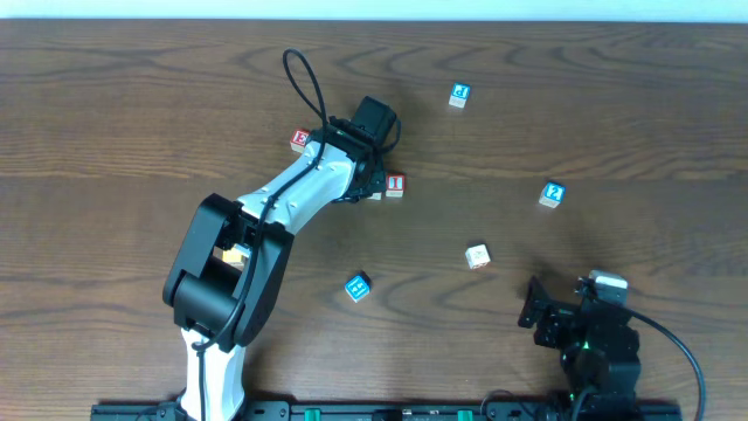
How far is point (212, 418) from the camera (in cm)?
64.7
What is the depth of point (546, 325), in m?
0.72
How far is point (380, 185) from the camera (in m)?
0.84
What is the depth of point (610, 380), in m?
0.59
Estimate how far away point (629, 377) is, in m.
0.59
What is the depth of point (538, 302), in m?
0.73
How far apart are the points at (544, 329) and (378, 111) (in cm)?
37.4
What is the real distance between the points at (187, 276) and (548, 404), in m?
0.50
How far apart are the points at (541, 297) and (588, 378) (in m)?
0.13
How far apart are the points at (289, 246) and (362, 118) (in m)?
0.29
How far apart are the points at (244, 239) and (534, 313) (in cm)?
42.9
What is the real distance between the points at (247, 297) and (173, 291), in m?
0.08
